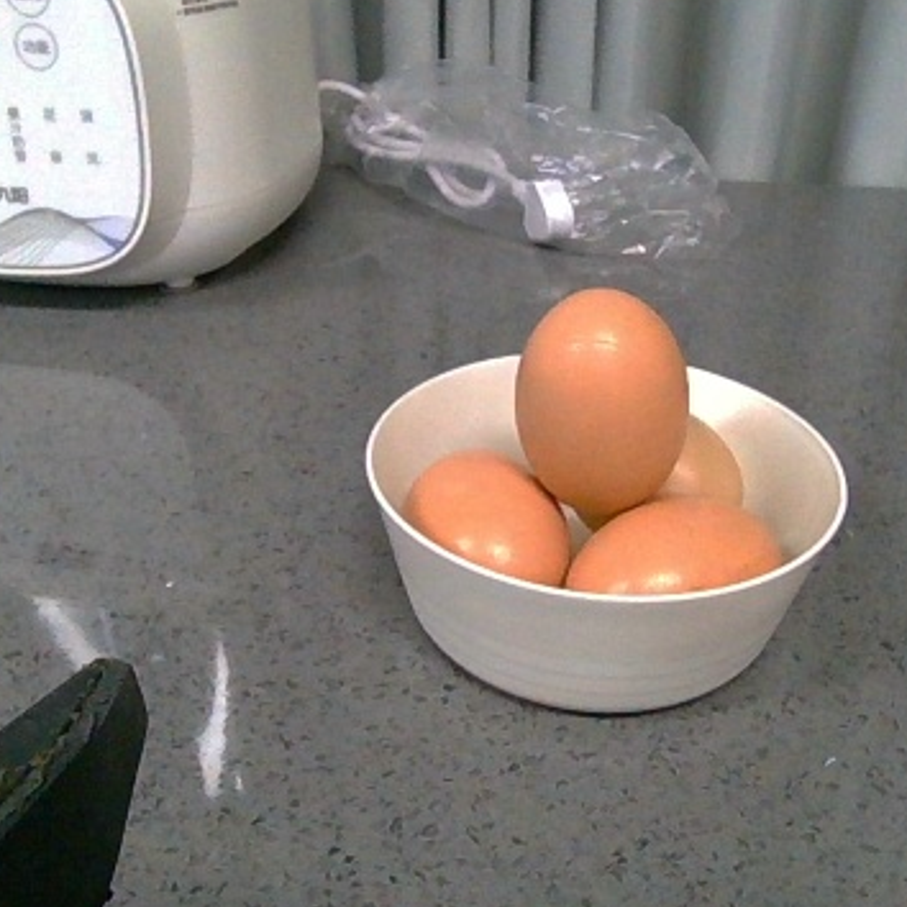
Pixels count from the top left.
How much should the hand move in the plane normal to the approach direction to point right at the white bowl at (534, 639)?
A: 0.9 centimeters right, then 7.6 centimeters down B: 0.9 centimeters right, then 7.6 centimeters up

A: 0.9 centimeters right, then 7.6 centimeters down

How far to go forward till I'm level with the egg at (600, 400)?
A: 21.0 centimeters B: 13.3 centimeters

B: 13.3 centimeters

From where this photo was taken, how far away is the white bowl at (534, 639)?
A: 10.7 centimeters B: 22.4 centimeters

B: 22.4 centimeters

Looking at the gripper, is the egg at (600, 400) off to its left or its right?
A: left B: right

B: right

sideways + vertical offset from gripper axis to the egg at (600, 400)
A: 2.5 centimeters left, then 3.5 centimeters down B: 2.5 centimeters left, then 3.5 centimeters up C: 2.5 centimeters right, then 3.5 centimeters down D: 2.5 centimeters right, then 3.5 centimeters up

C: 2.5 centimeters right, then 3.5 centimeters down

